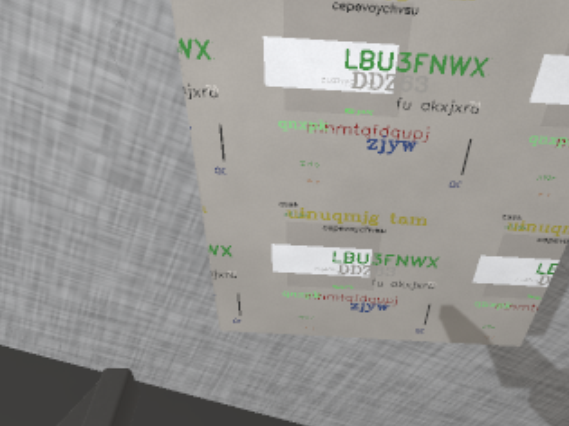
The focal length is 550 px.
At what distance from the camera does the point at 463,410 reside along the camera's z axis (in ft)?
1.16

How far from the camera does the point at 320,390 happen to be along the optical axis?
1.159 ft

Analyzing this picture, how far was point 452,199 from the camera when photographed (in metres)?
0.21

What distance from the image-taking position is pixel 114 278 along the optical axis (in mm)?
301

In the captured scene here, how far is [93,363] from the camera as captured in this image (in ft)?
1.16

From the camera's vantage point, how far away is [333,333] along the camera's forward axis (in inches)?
10.44

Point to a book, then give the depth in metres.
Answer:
(409,105), 0.184 metres

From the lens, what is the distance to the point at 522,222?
0.690 ft
